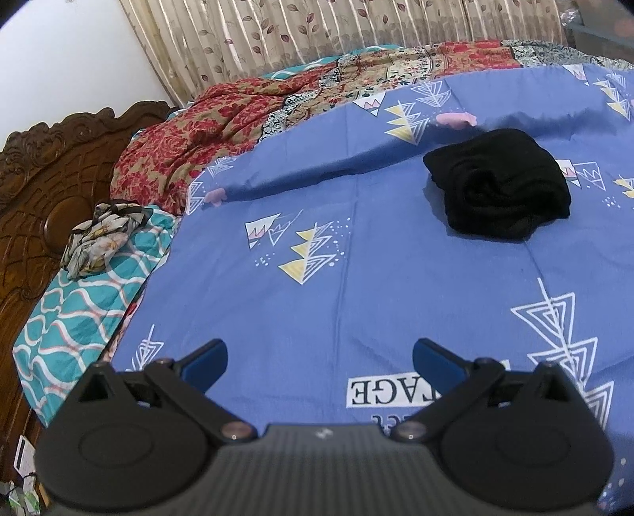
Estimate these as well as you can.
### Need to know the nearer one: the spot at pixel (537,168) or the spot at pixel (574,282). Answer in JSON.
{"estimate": "spot at pixel (574,282)"}

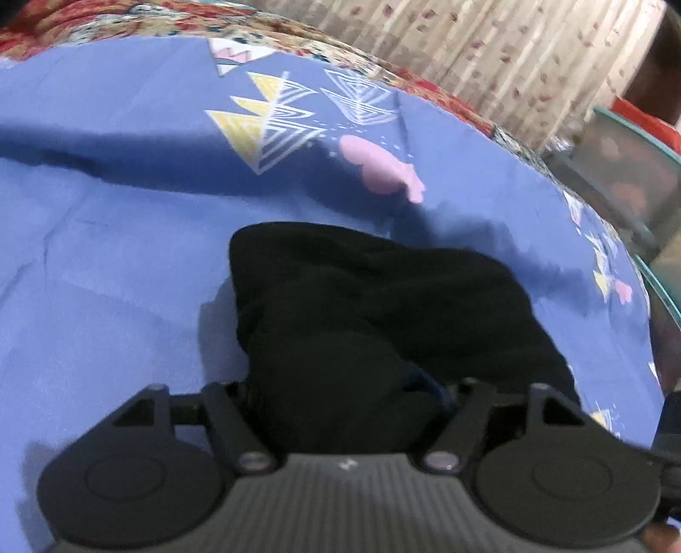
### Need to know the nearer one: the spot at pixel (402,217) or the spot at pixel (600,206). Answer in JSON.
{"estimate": "spot at pixel (402,217)"}

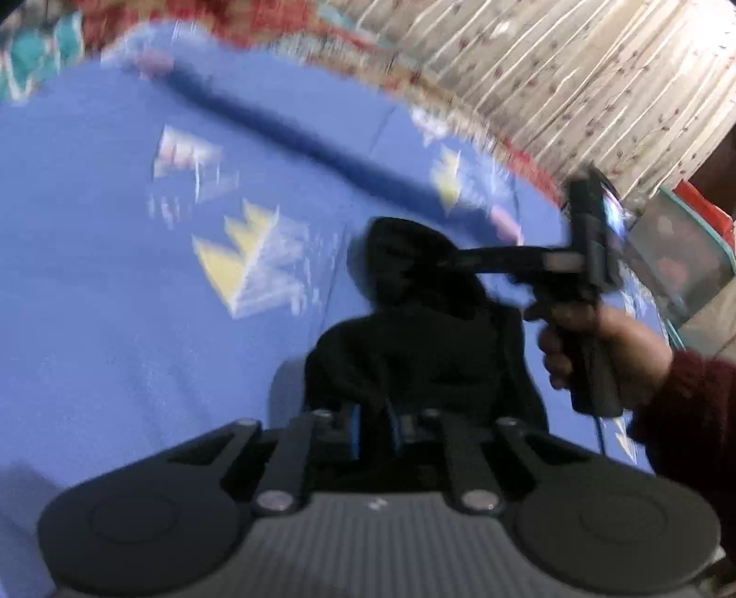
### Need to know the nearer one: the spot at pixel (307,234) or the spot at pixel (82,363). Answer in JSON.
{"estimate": "spot at pixel (82,363)"}

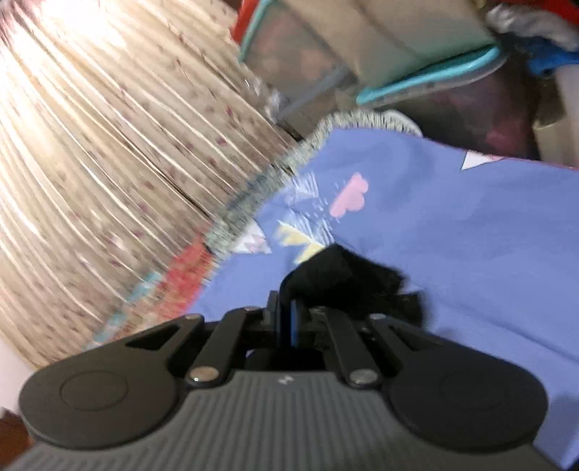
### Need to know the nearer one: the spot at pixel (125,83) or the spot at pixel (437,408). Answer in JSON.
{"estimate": "spot at pixel (437,408)"}

